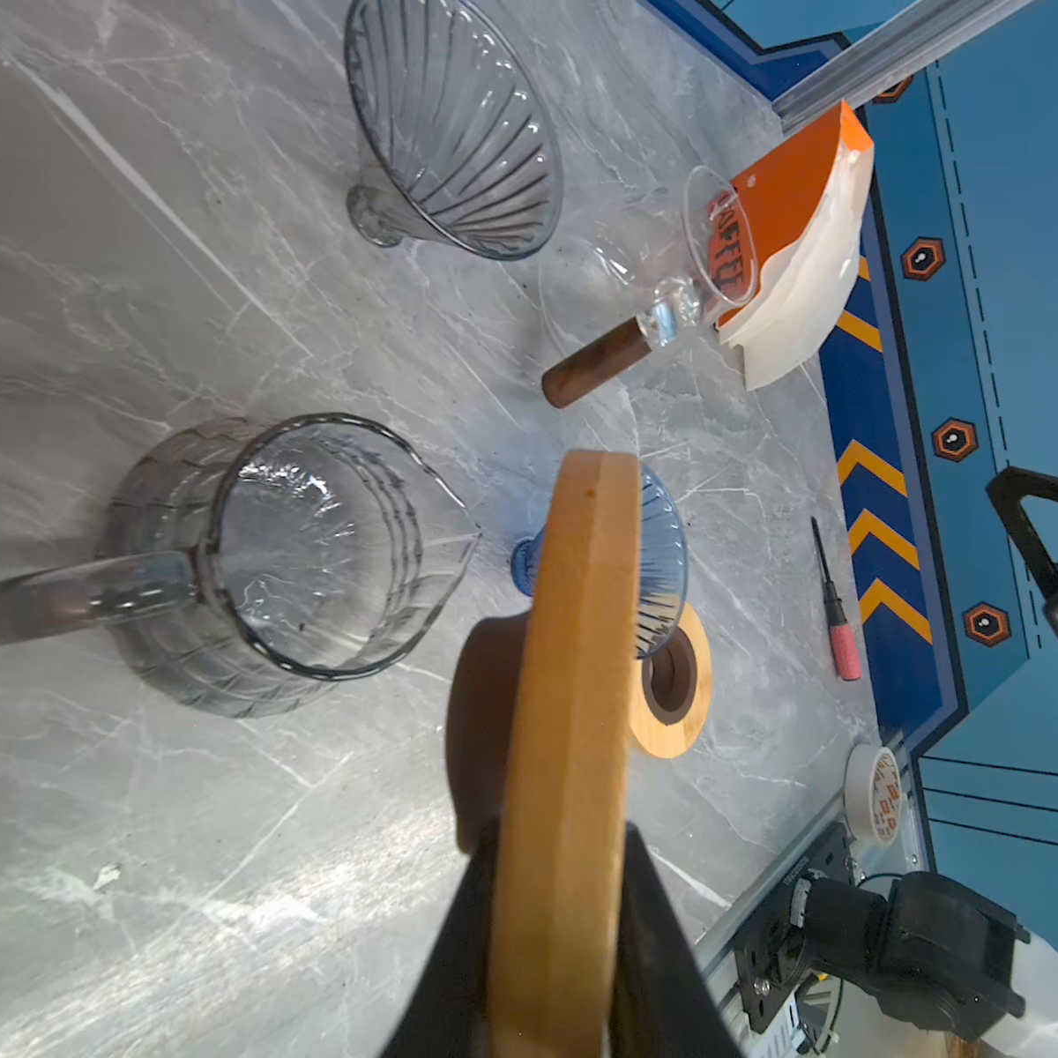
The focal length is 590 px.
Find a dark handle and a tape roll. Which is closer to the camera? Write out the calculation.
Dark handle: pixel (618, 350), depth: about 31.9 cm
Tape roll: pixel (677, 674), depth: about 41.1 cm
Depths: 31.9 < 41.1
Closer to the camera: dark handle
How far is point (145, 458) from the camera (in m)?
0.225
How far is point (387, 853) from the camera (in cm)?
27.6
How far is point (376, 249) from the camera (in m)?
0.311
